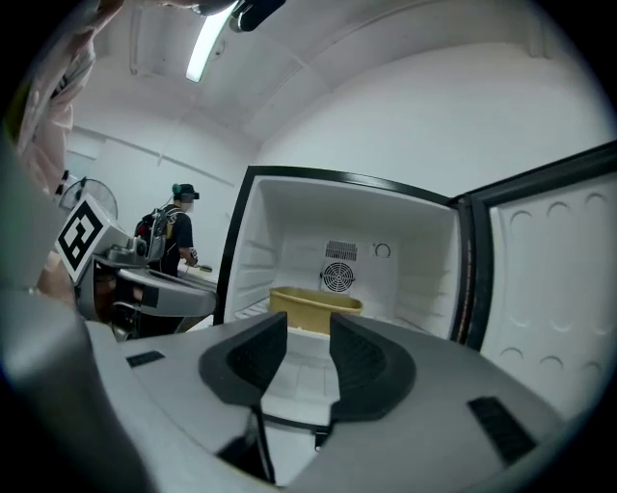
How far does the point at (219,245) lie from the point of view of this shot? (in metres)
2.059
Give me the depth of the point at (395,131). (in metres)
0.693
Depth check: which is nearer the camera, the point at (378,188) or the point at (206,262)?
point at (378,188)
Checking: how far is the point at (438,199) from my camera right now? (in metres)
0.205
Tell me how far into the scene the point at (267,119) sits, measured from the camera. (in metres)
1.843
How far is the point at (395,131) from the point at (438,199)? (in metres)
0.849
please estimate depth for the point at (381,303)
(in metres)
0.371
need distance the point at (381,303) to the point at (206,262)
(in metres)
2.364
